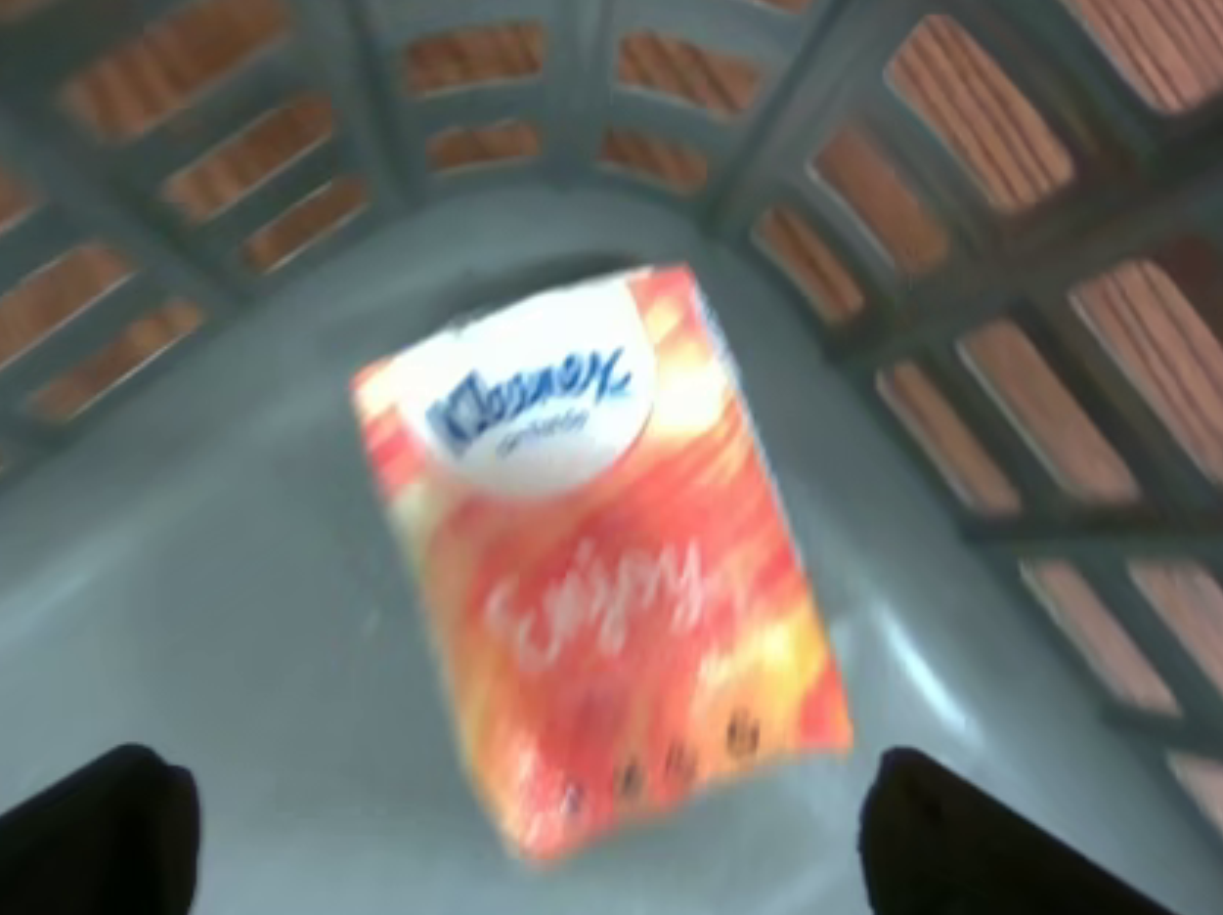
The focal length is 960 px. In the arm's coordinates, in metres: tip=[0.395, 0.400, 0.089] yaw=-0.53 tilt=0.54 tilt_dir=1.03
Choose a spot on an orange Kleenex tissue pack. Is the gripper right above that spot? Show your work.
Orange Kleenex tissue pack: at (626, 629)
Where the gripper would land: (512, 716)
Error right in the image ≈ 0.016 m
Error up in the image ≈ 0.013 m
Image right, in the arm's axes = (cos(yaw), sin(yaw)) = (cos(-0.53), sin(-0.53)) = (0.863, -0.506)
Image up, in the arm's axes = (-sin(yaw), cos(yaw)) = (0.506, 0.863)
Move = error right × image right + error up × image up = 0.016 × (0.863, -0.506) + 0.013 × (0.506, 0.863) = (0.020, 0.003) m
New position = tip + move = (0.395, 0.400) + (0.020, 0.003) = (0.415, 0.403) m
Length of the move = √(0.020² + 0.003²) = 0.02022 m
Lined up (within 0.02 m)? 0.02022 ≥ 0.02, so no
